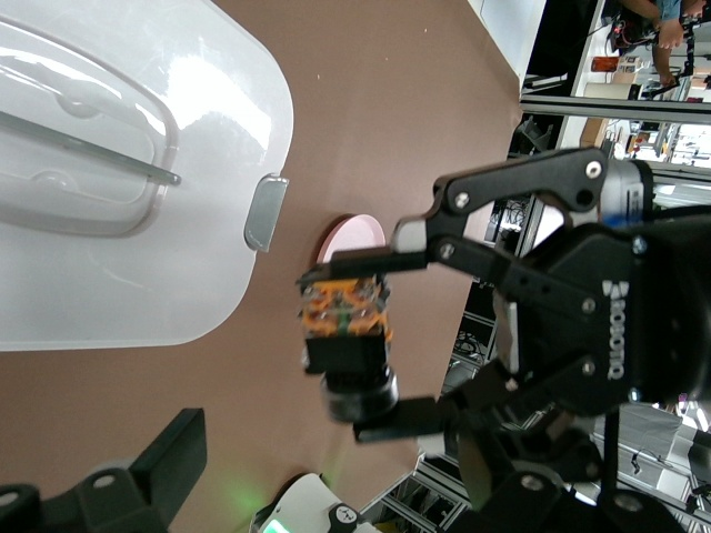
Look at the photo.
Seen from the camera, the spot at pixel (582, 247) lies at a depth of 173 mm.
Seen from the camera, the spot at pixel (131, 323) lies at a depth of 291 mm.
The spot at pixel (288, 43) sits 518 mm from the camera.
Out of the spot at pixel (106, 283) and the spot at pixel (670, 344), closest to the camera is the spot at pixel (670, 344).
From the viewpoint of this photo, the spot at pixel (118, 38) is 236 mm away.
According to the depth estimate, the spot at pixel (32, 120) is 216 mm from the camera.
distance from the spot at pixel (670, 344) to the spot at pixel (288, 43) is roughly 506 mm
